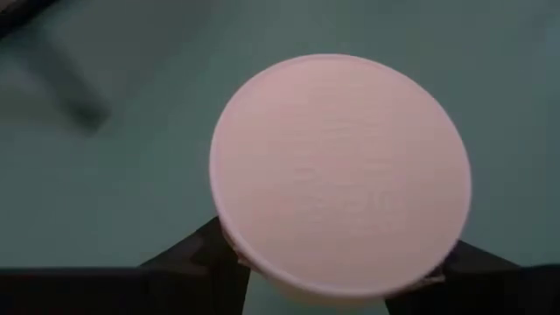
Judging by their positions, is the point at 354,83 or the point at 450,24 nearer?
the point at 354,83

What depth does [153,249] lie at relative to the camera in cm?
16.0

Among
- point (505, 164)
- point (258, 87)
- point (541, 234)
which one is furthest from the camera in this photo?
point (505, 164)

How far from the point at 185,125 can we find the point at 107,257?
0.327ft

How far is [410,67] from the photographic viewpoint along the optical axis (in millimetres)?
224

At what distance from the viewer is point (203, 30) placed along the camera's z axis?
0.914 ft

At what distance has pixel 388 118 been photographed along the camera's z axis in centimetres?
6.3

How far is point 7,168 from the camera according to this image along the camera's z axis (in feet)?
0.67

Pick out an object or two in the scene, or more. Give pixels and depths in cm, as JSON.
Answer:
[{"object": "cap", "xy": [340, 171], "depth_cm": 5.7}]

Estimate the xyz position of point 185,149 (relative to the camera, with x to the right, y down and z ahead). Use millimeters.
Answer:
(-68, -8, 198)

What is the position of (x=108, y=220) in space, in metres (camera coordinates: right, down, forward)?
(-0.107, 0.037, 0.173)

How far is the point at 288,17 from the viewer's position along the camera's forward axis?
0.28 meters

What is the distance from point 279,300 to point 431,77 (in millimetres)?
193

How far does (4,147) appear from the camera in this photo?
214mm

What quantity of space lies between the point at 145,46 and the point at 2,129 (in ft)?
0.44

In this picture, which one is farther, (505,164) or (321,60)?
(505,164)

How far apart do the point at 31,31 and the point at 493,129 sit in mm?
445

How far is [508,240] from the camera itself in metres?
0.15
